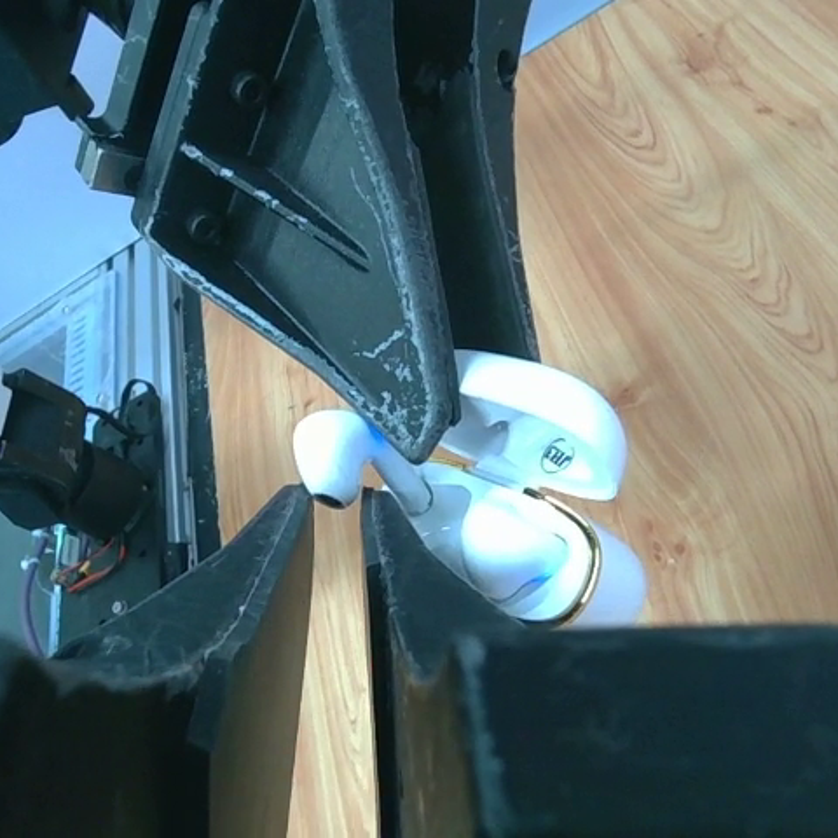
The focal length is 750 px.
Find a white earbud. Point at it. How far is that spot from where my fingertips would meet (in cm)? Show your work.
Where the fingertips would meet: at (339, 505), depth: about 14.9 cm
White earbud: at (337, 444), depth: about 13.7 cm
Forward = object depth - fingertip depth = 13.7 - 14.9 = -1.2 cm
Right of the fingertips: about 0.0 cm
Down from the fingertips: about -1.3 cm
Straight-line distance = sqrt(forward^2 + right^2 + down^2) = sqrt((-1.2)^2 + 0.0^2 + (-1.3)^2) = 1.8 cm
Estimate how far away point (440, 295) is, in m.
0.131
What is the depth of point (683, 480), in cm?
38.8
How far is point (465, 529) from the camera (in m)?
0.127
